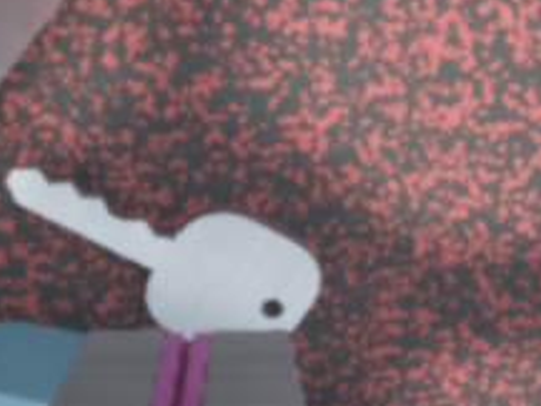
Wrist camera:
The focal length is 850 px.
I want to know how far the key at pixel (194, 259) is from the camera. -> The camera is 13.5 cm from the key at pixel (194, 259).
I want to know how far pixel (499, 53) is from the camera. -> The camera is 12.2 cm from pixel (499, 53).
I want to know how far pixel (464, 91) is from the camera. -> The camera is 12.5 cm from pixel (464, 91).
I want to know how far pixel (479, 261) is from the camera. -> The camera is 13.9 cm from pixel (479, 261).
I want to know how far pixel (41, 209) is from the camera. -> The camera is 13.1 cm from pixel (41, 209).
